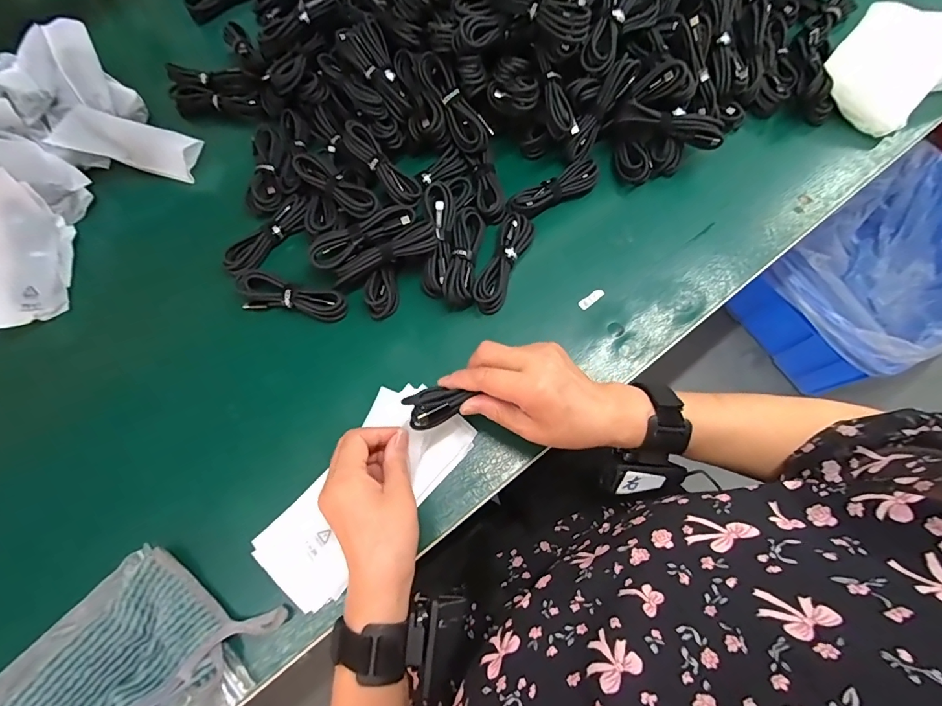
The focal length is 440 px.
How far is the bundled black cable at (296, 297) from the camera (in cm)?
44.1
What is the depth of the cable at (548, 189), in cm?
47.3
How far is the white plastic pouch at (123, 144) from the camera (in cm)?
48.8
